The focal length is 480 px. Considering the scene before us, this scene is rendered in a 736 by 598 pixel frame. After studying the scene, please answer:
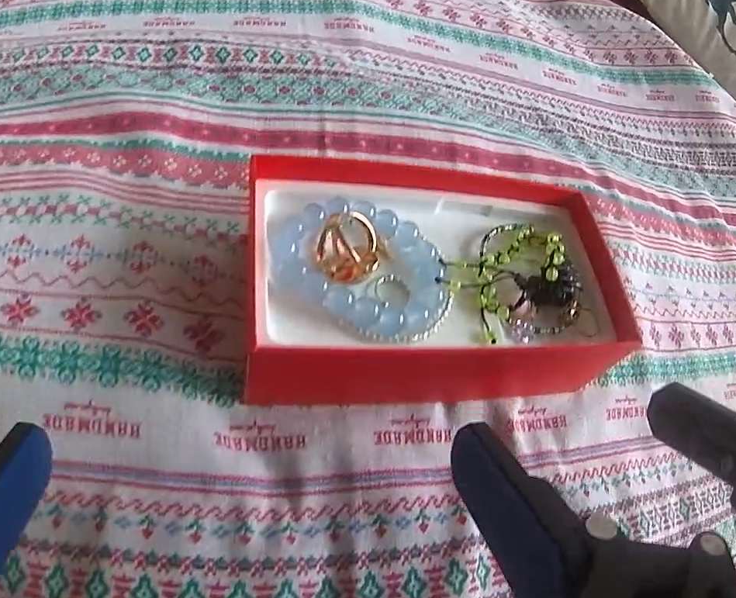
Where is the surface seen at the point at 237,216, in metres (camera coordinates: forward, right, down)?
(0.242, -0.068, -0.044)

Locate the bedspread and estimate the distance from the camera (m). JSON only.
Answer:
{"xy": [35, 192], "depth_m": 0.194}

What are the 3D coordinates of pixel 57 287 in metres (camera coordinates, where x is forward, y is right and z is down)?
(0.179, -0.136, -0.005)

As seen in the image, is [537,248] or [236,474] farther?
[537,248]

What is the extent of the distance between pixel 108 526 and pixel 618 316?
9.60 inches

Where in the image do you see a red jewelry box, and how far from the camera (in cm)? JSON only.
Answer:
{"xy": [423, 368], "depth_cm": 17.8}

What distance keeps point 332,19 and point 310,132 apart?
138 mm

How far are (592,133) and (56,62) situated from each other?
1.436 feet

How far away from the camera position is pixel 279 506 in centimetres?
17.9

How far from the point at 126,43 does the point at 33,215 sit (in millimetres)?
154

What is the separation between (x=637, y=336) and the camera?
0.661 feet

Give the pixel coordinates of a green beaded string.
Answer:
(501, 264)

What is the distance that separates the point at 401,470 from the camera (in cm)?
19.9

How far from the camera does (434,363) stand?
17.6cm

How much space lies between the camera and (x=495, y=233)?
0.232m

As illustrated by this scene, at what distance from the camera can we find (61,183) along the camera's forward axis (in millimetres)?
199

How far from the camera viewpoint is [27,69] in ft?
0.733

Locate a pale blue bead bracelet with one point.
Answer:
(369, 302)

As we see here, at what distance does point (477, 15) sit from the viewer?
1.297ft

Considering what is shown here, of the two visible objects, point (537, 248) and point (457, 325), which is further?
point (537, 248)

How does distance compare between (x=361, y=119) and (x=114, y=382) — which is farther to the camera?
(x=361, y=119)
